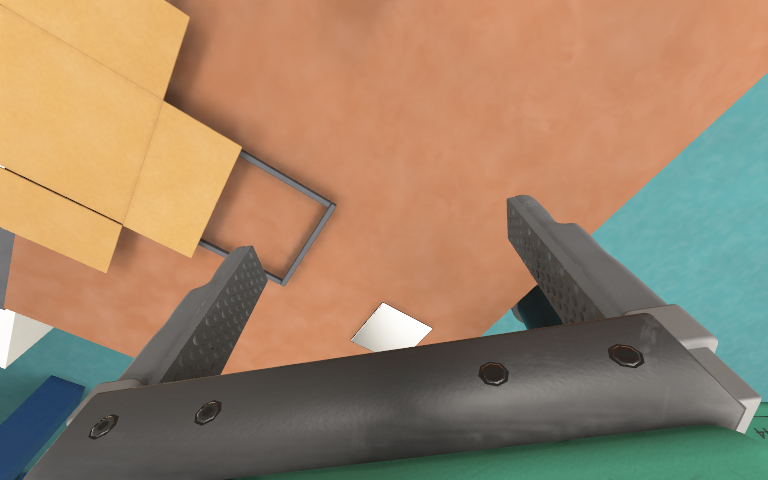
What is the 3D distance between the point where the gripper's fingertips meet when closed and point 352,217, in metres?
0.322

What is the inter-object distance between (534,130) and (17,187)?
0.628 metres

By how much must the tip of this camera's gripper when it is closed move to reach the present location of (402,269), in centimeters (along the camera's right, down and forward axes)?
(3.0, 4.3, 36.0)

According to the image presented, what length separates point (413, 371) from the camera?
0.197 feet

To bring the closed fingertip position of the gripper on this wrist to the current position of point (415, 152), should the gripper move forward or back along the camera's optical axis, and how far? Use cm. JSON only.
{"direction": "forward", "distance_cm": 27.4}

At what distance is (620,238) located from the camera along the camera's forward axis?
1.482 meters

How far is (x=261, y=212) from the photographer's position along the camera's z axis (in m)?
0.468

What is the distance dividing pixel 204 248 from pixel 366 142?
0.924 feet

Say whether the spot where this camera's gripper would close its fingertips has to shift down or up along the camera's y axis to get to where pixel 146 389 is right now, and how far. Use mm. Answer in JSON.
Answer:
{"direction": "down", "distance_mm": 30}

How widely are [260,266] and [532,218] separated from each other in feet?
0.382

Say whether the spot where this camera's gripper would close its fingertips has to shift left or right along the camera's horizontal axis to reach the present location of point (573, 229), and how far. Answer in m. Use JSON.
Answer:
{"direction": "right", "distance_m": 0.063}

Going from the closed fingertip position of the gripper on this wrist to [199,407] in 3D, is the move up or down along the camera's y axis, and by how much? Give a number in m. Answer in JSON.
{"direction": "down", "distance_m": 0.030}

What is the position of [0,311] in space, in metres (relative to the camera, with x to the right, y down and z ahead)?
(-1.018, 0.190, 0.913)

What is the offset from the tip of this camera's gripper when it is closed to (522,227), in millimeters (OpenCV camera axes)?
(53, -5, -25)

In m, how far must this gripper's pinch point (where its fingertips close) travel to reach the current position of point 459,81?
0.308

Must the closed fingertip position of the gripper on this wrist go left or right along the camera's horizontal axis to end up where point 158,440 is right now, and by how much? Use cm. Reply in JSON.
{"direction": "left", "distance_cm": 3.6}

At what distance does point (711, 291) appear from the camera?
161.9cm

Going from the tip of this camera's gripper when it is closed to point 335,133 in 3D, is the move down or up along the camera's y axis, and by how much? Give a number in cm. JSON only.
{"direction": "up", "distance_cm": 13.0}

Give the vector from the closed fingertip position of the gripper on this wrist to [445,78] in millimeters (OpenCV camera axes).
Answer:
(71, -182, 234)

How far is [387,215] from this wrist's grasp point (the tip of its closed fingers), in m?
0.318
